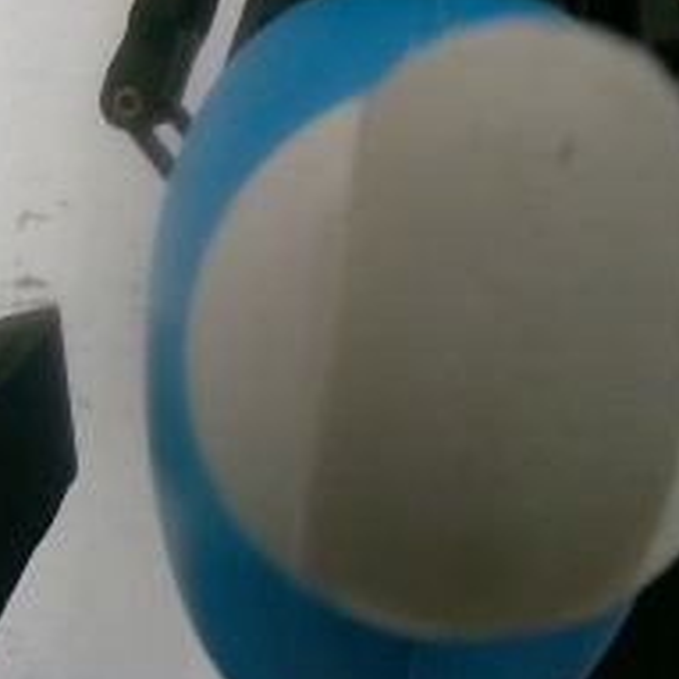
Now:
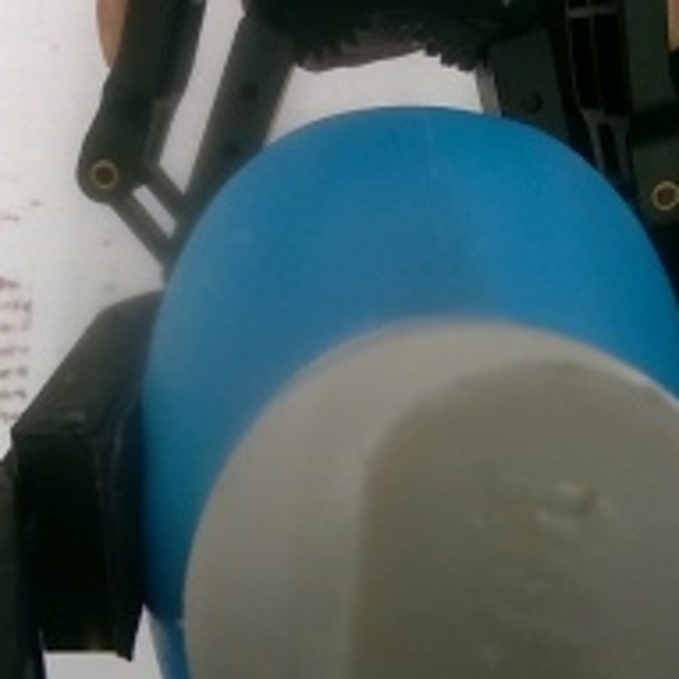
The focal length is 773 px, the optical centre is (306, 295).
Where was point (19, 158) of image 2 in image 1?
[49, 159]
